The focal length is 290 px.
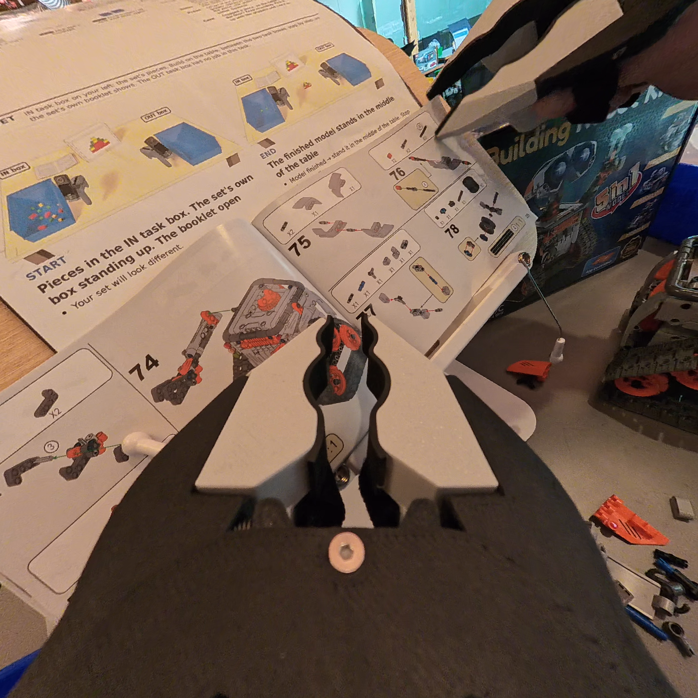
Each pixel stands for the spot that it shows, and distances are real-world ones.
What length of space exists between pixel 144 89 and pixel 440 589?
25.9cm

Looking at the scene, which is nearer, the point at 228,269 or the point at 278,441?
the point at 278,441

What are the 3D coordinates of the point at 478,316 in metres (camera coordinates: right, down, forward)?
(0.080, -0.020, 0.182)

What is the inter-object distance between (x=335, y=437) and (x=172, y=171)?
0.545ft

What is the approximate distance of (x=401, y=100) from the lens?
0.725 ft

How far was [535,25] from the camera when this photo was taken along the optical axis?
0.628 feet

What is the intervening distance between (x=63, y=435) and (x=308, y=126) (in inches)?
8.48

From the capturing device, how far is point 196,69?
0.594 feet

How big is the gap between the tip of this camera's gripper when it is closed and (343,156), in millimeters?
119

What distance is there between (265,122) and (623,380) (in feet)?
1.239

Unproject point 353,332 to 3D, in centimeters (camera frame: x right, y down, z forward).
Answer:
(0.2, -0.9, 16.0)

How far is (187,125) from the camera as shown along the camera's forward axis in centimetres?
16.8

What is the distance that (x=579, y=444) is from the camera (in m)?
0.278

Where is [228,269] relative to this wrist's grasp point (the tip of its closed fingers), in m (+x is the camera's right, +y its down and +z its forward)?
(-0.059, -0.024, -0.008)

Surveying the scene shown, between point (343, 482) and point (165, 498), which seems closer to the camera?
point (165, 498)

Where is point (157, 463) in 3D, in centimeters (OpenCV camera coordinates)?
(-4.4, 2.6, 6.8)

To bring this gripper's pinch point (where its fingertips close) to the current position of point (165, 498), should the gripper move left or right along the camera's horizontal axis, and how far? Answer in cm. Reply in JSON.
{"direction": "left", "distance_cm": 3.8}

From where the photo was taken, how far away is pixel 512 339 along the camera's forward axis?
380 millimetres

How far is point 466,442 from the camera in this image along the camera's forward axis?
0.238ft

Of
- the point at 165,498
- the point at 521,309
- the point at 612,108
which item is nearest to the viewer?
the point at 165,498

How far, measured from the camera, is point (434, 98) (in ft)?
0.751

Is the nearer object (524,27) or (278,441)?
(278,441)

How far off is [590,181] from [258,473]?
42.6cm

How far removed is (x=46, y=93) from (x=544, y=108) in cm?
29.5

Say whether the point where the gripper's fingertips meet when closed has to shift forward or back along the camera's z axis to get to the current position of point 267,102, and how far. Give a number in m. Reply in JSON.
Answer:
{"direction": "forward", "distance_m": 0.036}

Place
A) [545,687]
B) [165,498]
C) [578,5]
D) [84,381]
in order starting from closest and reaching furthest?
[545,687], [165,498], [84,381], [578,5]

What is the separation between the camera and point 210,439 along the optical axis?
7.3 cm
